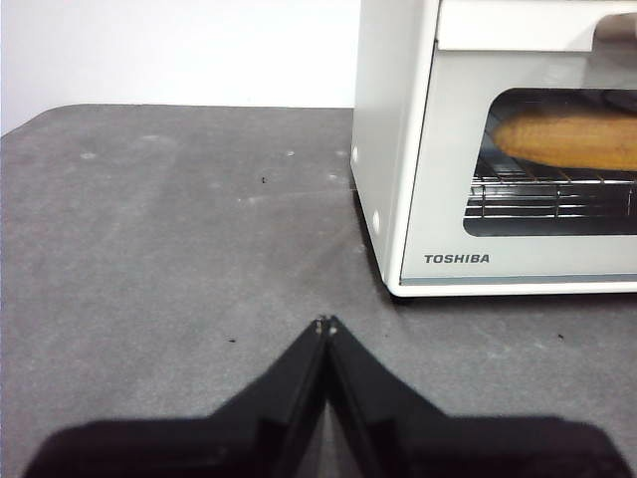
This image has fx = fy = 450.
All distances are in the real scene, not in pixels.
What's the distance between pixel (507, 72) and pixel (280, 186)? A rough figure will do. 29cm
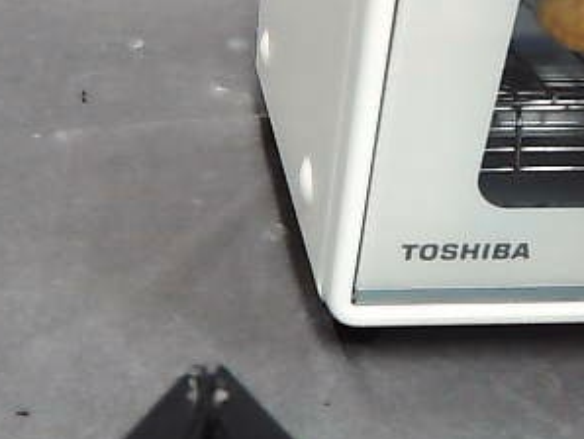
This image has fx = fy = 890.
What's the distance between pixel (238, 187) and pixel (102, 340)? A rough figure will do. 12cm
